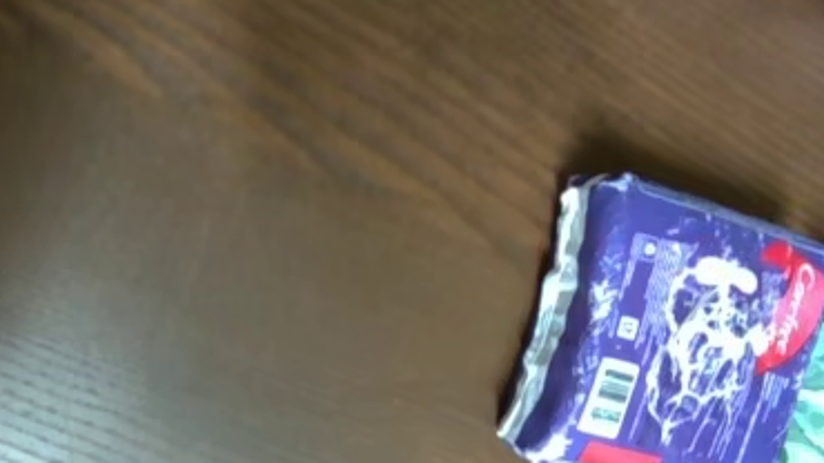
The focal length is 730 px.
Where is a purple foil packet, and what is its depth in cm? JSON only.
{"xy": [687, 288], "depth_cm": 30.1}
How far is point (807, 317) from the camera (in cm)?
32.1
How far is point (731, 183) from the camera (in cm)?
36.8
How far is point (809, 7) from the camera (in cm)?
36.5
